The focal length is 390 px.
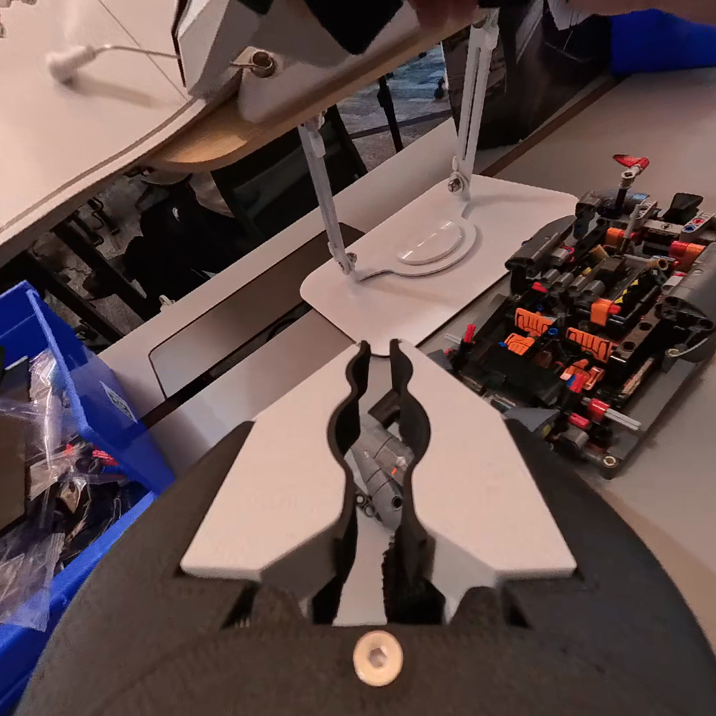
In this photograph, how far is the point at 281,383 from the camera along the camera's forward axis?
1.048 ft

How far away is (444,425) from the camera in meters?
0.091

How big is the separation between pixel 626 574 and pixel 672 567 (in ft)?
0.459

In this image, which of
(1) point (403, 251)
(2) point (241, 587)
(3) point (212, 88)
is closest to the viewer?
(2) point (241, 587)

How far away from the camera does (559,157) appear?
1.296 feet

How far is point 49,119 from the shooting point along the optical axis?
0.196 m

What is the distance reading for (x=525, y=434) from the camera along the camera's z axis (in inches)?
3.42

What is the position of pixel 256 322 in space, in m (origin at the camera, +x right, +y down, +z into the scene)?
(-0.096, -0.032, 0.394)

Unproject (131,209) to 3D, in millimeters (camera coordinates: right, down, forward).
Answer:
(-1764, -1152, 3333)

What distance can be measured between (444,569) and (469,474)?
0.019 meters

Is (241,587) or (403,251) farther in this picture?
(403,251)

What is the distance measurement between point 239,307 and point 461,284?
23.2 centimetres

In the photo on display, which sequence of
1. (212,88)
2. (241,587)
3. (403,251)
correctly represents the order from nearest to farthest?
(241,587) → (212,88) → (403,251)

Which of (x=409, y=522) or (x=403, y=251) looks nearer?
(x=409, y=522)

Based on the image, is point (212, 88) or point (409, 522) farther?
point (212, 88)

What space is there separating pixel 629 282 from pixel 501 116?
30.2cm

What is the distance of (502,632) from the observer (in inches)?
1.89

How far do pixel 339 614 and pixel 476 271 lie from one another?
0.258 m

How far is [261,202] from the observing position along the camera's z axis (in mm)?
1150

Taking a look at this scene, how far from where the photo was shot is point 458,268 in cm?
33.0

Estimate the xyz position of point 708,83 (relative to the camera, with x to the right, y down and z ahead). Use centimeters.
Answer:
(34.9, -27.0, 38.8)

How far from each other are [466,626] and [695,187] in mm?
386

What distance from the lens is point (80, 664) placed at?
0.052 m
